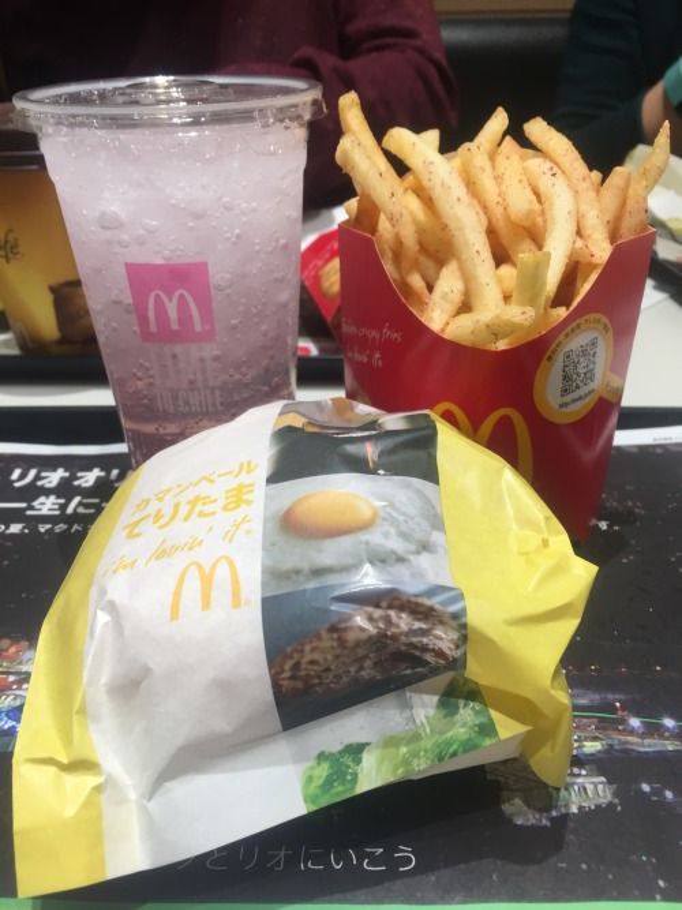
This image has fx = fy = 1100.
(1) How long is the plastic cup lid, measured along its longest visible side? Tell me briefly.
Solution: About 3.8 inches, I think.
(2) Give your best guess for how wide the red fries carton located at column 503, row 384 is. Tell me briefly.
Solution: 3.4 inches or so.
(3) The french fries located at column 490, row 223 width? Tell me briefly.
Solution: It measures about 3.5 inches.
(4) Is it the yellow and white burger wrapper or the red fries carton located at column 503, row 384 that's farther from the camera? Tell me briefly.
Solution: The red fries carton, it's more distant.
